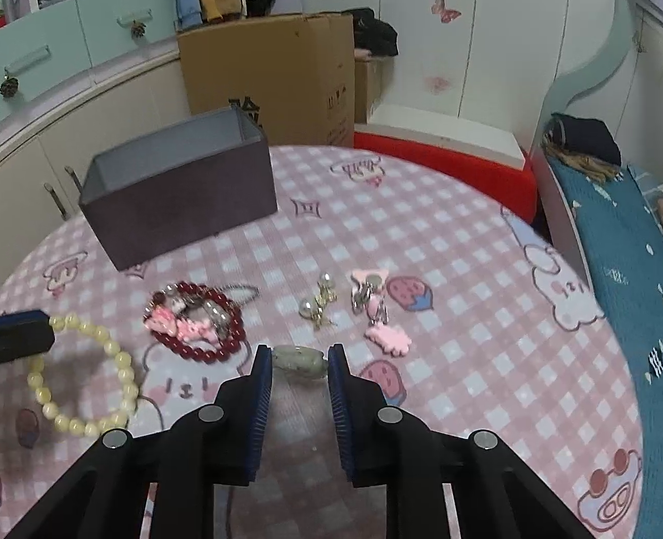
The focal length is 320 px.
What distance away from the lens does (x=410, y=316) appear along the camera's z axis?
188mm

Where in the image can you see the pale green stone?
[300, 357]

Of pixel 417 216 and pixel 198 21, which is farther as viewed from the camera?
pixel 198 21

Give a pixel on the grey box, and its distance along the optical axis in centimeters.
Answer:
(175, 202), 20.0 centimeters

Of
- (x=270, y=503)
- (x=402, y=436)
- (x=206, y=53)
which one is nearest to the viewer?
(x=402, y=436)

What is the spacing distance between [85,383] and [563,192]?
124.1cm

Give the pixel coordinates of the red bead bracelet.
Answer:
[196,320]

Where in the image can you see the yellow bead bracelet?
[93, 373]

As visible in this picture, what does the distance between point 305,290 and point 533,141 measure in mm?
1493

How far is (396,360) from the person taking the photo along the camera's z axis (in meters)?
0.168

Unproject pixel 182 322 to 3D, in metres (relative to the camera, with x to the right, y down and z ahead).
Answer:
(-0.089, 0.032, 0.176)

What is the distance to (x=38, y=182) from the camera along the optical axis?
0.466 m

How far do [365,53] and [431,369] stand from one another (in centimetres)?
114.9

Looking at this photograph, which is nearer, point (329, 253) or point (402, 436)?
point (402, 436)

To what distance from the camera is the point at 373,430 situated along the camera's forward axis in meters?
0.077

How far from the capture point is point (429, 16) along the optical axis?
3.168ft

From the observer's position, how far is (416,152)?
1101 millimetres

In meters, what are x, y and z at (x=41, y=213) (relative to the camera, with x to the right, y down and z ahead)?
(-0.658, -0.134, 0.497)

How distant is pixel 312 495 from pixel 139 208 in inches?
8.05

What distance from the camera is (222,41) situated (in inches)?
25.66

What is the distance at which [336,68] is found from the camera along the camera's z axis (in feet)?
2.494
